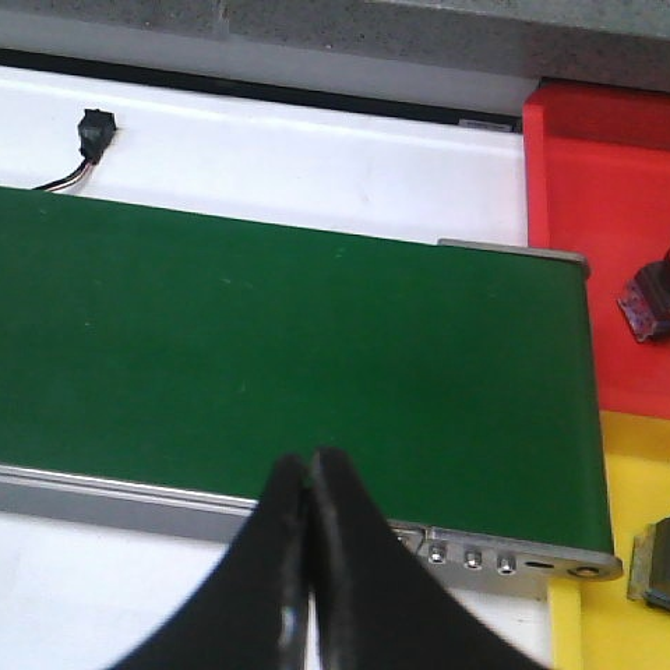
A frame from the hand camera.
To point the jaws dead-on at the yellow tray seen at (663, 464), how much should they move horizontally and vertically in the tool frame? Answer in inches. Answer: right 7.3 / down 4.9
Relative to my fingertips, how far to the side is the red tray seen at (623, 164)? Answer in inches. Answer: right 8.7
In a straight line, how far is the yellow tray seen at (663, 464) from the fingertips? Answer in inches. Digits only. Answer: 12.0
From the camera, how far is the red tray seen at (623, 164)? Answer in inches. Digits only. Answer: 19.0
